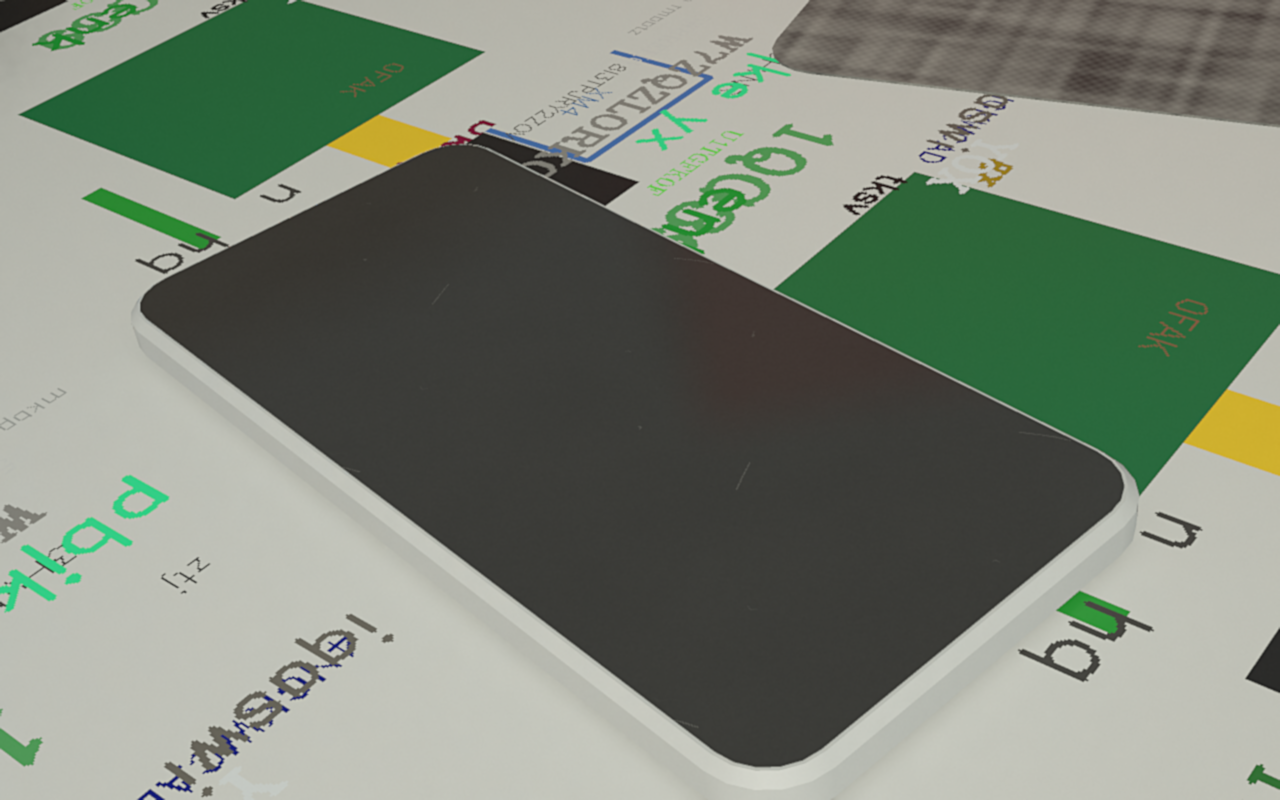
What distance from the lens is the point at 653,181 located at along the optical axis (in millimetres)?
317

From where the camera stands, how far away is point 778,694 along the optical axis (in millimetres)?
200

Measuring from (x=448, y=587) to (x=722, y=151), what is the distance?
5.02 inches

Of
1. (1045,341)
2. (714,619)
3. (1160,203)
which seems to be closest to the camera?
(714,619)

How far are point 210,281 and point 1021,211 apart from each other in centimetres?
14.2

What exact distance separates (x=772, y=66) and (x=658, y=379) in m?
0.121

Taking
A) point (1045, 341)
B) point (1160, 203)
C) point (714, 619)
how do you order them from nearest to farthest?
1. point (714, 619)
2. point (1045, 341)
3. point (1160, 203)

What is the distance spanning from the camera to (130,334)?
293 mm

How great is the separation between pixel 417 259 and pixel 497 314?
0.024 metres

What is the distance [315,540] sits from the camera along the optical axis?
0.244 m

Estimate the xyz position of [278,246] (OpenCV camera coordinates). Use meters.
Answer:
(-0.064, -0.027, 0.296)

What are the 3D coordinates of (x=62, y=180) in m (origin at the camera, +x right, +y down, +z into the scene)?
(-0.117, -0.045, 0.342)

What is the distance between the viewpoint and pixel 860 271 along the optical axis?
28.6 centimetres

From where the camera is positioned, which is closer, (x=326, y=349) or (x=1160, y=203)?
(x=326, y=349)

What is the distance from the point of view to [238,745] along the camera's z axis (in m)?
0.213

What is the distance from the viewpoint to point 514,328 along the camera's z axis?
268 millimetres

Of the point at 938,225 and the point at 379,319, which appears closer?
the point at 379,319

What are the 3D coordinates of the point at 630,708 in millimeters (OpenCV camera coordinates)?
(-1, 37, 202)

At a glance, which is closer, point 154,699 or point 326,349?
point 154,699

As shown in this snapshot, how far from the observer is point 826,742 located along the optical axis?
194 millimetres

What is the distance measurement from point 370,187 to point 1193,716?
176 mm

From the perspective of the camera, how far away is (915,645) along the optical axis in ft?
0.670

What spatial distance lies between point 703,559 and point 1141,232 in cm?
11.3
